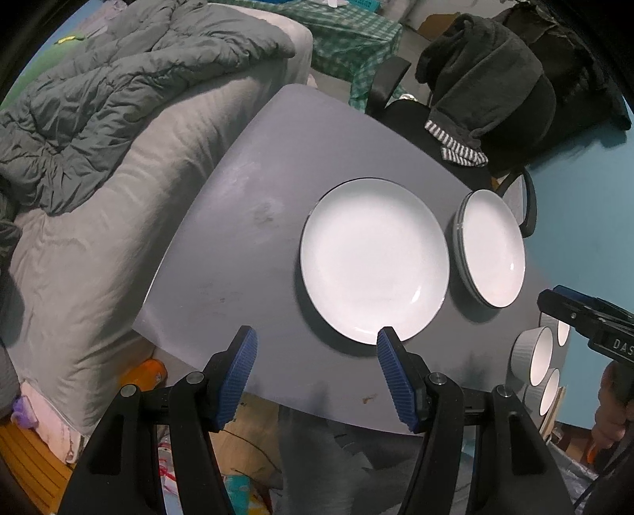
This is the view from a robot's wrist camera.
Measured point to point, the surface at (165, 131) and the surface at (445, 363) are 0.740 m apart.
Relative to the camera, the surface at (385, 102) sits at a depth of 0.416 m.
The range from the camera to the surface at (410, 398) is 0.069 m.
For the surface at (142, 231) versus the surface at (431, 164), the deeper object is the surface at (142, 231).
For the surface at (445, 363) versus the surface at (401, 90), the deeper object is the surface at (401, 90).
